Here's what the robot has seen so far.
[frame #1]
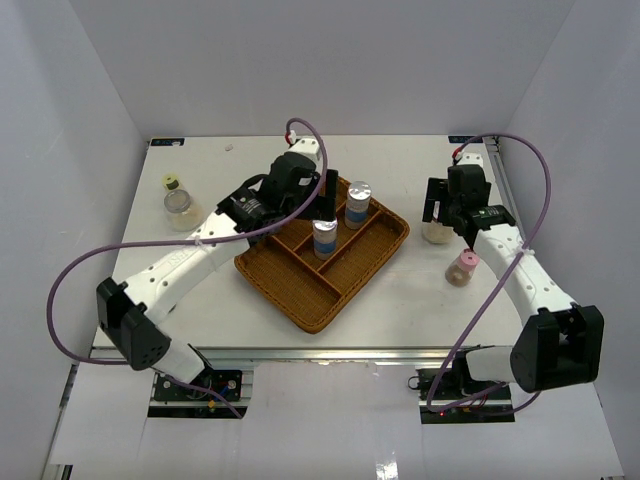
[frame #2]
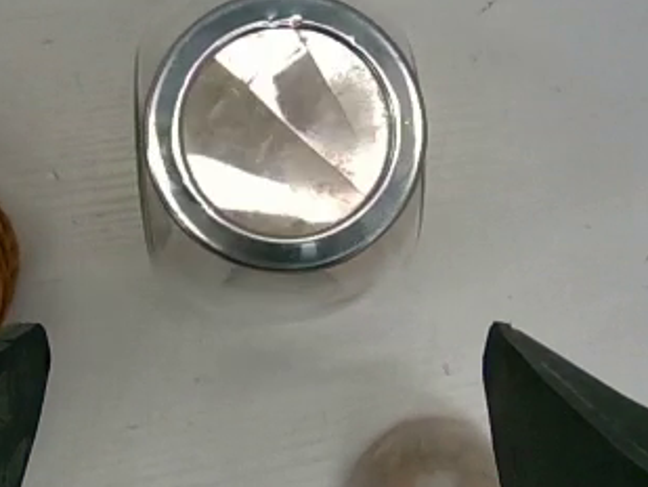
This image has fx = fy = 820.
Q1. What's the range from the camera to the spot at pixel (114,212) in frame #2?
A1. 295 mm

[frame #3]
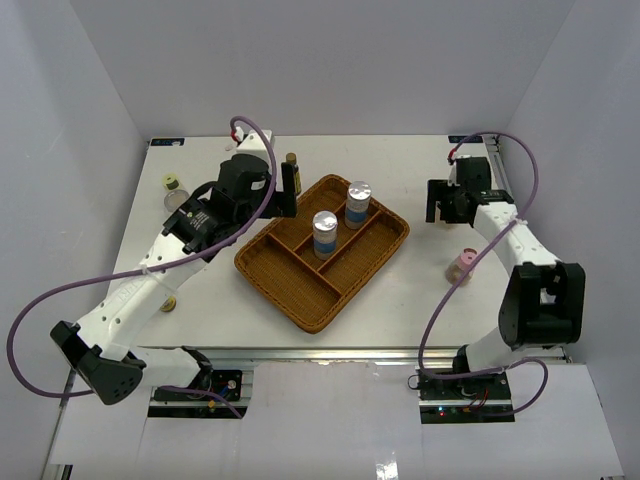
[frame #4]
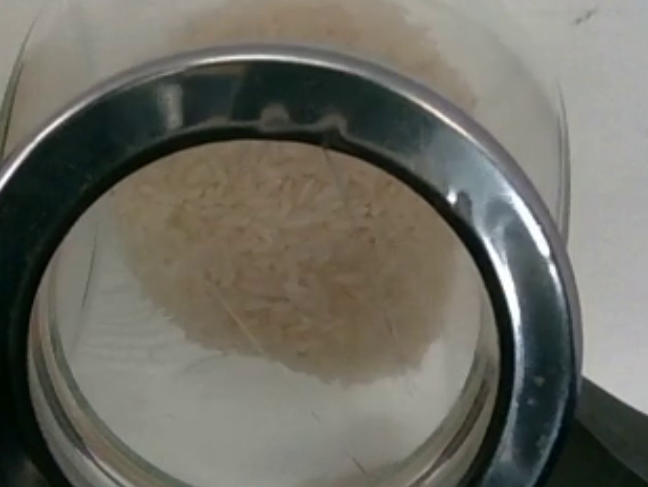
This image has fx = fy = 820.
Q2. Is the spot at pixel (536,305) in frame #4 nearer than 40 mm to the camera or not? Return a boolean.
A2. false

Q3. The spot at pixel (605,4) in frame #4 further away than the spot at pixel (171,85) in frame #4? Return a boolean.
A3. true

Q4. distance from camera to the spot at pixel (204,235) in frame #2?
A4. 196 mm

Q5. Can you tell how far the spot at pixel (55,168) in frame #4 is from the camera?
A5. 95 mm

